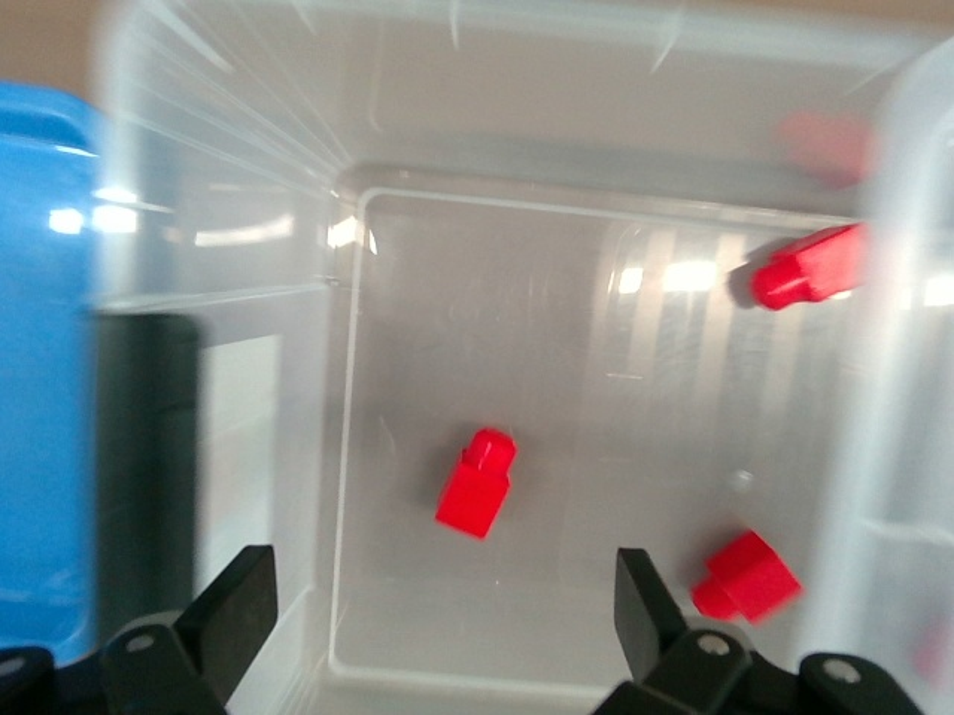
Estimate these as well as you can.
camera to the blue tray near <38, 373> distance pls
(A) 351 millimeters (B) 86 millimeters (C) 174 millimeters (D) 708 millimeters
A
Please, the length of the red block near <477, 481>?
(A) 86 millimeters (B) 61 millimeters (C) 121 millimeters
B
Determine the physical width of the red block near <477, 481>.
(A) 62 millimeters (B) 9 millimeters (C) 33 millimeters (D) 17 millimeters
C
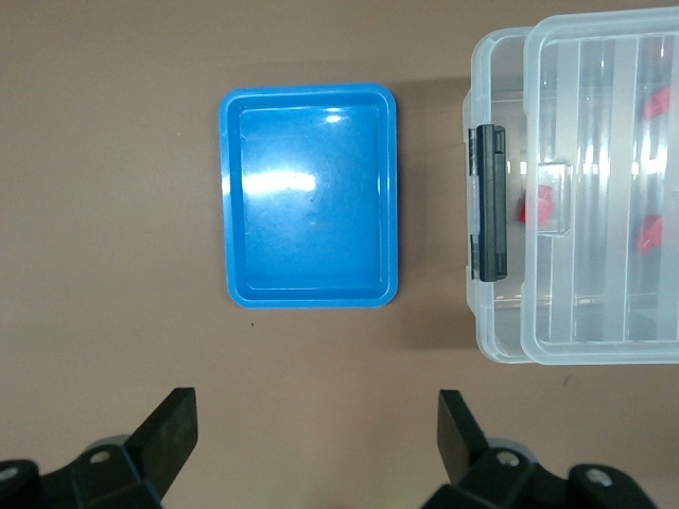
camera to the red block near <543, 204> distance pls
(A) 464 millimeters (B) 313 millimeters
A
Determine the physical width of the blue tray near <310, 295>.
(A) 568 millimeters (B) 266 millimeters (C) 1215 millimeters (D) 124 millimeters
B
